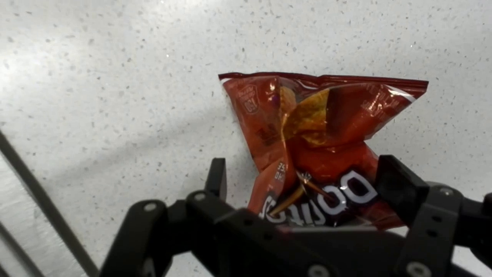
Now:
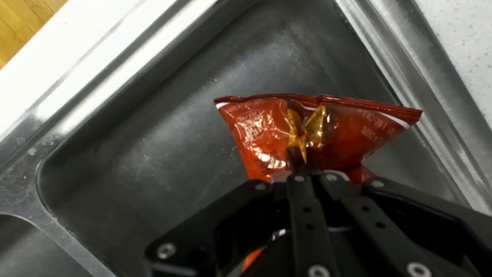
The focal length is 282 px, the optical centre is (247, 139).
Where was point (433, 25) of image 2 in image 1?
[84, 244]
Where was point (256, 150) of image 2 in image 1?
moved
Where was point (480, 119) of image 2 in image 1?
out of view
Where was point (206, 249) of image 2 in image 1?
on the gripper
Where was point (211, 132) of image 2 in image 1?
out of view
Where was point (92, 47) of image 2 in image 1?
out of view
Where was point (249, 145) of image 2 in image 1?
moved
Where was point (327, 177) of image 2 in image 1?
on the gripper
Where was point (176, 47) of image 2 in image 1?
out of view
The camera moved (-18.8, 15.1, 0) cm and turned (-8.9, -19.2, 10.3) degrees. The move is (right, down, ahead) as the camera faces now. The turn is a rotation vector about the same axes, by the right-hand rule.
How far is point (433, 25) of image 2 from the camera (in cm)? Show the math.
Same point in image 1: (84, 244)
Lens distortion: small
Corrected for the turn = (84, 244) rotated by (8.9, 19.2, -10.3) degrees = (211, 203)
Disparity in x = 211 - 433 = -222 px
Pixels from centre = 211 - 247 = -36 px
Depth = (focal length * move right - pixels from centre * move ahead) / disparity = (282 * (-18.8) - (-36) * 0) / (-222) = (-5301.6 - 0) / (-222) = -5301.6 / (-222) = 23.9 cm
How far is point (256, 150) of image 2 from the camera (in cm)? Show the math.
Same point in image 1: it moved, so can't triangulate
Depth by eye ≈ 17.0 cm
